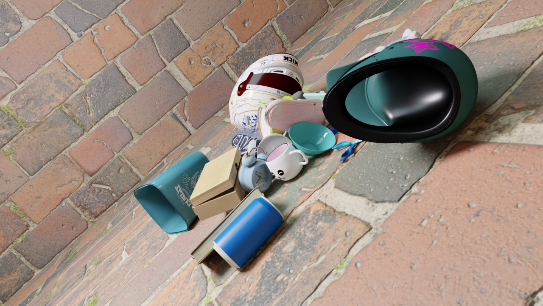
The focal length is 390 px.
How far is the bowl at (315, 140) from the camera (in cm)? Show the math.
Edges: (289, 138), (335, 138)
True size across the line of sight: about 11.8 cm
Size in pixels = 335 - 289 = 46 px
Distance from the camera = focal length * true size / size in pixels = 390 * 11.8 / 46 = 100.0 cm
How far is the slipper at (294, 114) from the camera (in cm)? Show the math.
Edges: (265, 118), (325, 118)
True size across the line of sight: about 16.3 cm
Size in pixels = 325 - 265 = 60 px
Distance from the camera = focal length * true size / size in pixels = 390 * 16.3 / 60 = 106.0 cm
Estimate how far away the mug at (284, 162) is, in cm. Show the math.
Edges: (275, 178), (302, 151)
True size across the line of sight: about 9.5 cm
Size in pixels = sqrt((302 - 275)^2 + (178 - 151)^2) = 38 px
Distance from the camera = focal length * true size / size in pixels = 390 * 9.5 / 38 = 97.5 cm
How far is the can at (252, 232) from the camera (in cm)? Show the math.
Edges: (274, 205), (223, 258)
True size across the line of sight: about 15.5 cm
Size in pixels = sqrt((274 - 223)^2 + (258 - 205)^2) = 74 px
Distance from the camera = focal length * true size / size in pixels = 390 * 15.5 / 74 = 81.7 cm
